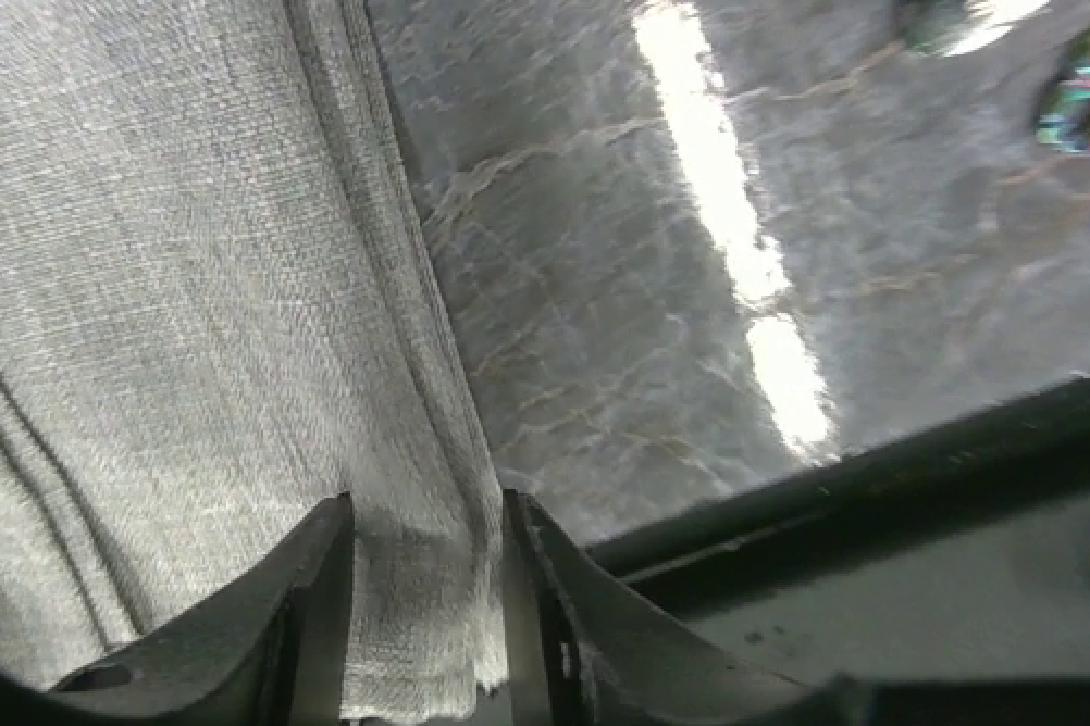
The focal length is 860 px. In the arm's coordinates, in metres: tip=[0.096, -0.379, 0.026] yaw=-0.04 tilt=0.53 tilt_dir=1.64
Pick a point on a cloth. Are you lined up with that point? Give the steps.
Cloth: pixel (85, 305)
Spot straight below the gripper: (429, 493)
Gap right in the image ≈ -0.061 m
Gap up in the image ≈ 0.035 m
Image right, in the arm's axes = (cos(yaw), sin(yaw)) = (cos(-0.04), sin(-0.04)) = (0.999, -0.040)
Image up, in the arm's axes = (-sin(yaw), cos(yaw)) = (0.040, 0.999)
Move = gap right × image right + gap up × image up = -0.061 × (0.999, -0.040) + 0.035 × (0.040, 0.999) = (-0.060, 0.037) m
New position = tip + move = (0.096, -0.379) + (-0.060, 0.037) = (0.036, -0.342) m
Distance to move = √((-0.060)² + 0.037²) = 0.070 m
Lined up (within 0.02 m)? 0.070 ≥ 0.02, so no
